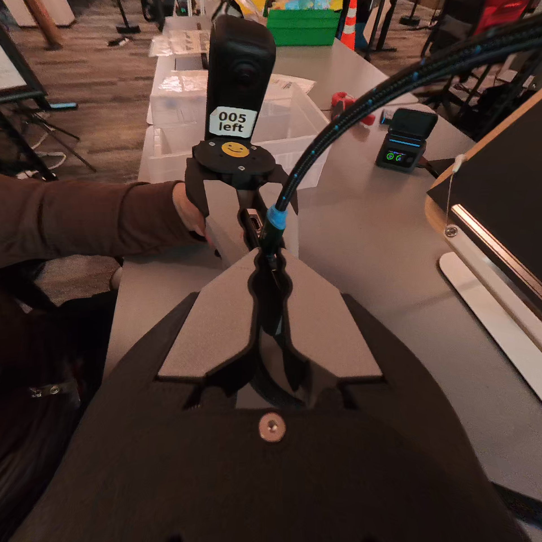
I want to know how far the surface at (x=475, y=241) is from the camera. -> about 23.6 centimeters
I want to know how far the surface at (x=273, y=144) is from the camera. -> about 33.1 centimeters
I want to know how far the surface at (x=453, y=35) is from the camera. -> about 175.5 centimeters
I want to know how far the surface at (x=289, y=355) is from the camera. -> about 7.3 centimeters
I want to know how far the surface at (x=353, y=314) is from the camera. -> about 8.6 centimeters
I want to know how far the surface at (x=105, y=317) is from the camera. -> about 45.8 centimeters
